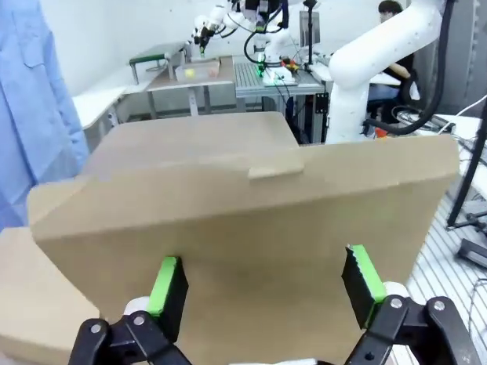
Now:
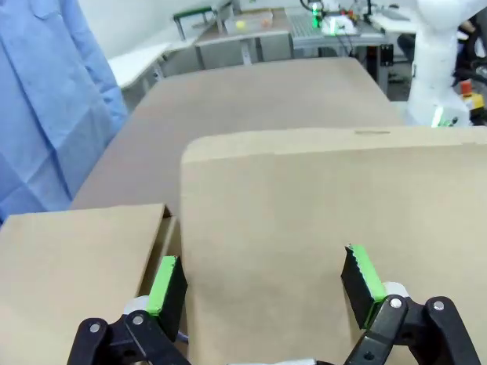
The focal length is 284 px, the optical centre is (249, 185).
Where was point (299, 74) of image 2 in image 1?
[232, 126]
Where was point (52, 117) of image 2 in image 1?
[34, 152]
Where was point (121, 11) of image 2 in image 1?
[81, 49]
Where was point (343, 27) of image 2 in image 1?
[283, 77]
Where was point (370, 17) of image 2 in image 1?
[310, 66]
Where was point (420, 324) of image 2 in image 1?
on the gripper
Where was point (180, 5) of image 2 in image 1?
[136, 50]
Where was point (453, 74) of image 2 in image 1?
[362, 124]
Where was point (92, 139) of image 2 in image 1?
[62, 174]
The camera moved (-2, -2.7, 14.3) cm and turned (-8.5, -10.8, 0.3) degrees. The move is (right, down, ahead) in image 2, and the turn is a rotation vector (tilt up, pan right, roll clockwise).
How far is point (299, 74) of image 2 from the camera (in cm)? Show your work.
In image 1: (232, 126)
Lens distortion: too large to triangulate
Depth by eye ≈ 66.2 cm
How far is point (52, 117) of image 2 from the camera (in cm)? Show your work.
In image 1: (34, 152)
Lens distortion: too large to triangulate
Depth by eye ≈ 39.8 cm
